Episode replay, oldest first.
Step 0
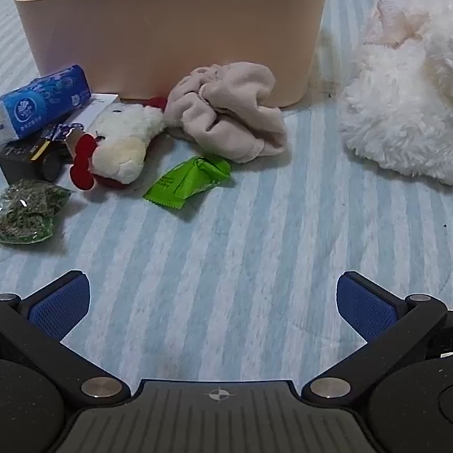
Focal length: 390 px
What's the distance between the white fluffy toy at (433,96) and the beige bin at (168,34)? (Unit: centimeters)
21.4 cm
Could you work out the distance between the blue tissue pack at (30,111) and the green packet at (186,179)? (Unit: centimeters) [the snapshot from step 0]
13.7 cm
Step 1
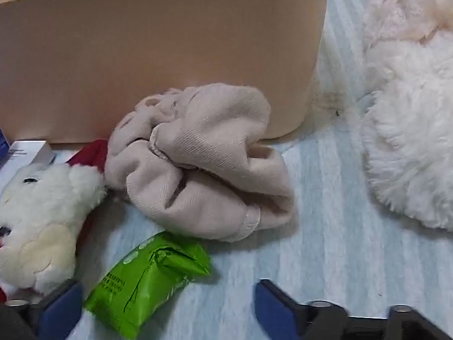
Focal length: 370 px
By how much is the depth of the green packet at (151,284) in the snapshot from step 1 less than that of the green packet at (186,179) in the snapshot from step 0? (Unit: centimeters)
11.1 cm
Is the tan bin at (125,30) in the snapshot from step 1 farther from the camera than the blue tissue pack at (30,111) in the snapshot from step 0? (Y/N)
N
